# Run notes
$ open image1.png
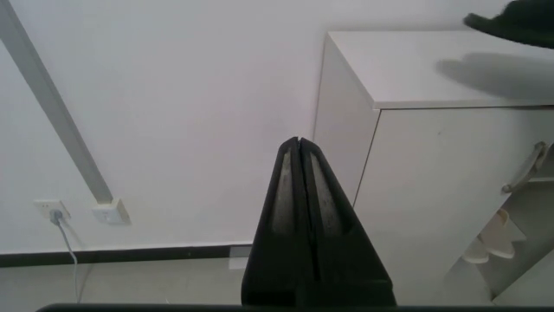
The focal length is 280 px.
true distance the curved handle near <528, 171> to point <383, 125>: 9.2 inches.
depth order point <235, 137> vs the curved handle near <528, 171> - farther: Point <235, 137>.
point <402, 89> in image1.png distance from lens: 12.3 inches.
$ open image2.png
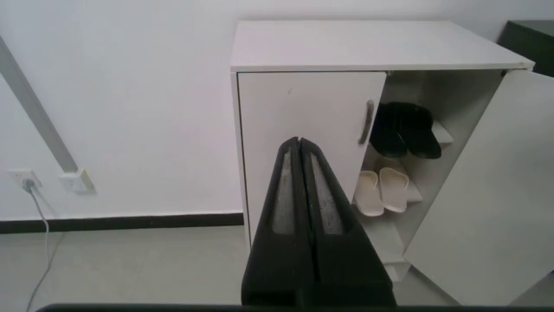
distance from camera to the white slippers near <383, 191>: 29.6 inches.
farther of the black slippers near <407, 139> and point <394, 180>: Point <394, 180>.
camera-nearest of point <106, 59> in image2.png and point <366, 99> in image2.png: Point <366, 99> in image2.png.
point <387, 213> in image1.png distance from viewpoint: 16.2 inches.
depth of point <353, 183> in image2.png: 23.0 inches.
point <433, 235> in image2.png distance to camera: 28.2 inches.
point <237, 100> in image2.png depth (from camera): 17.2 inches.
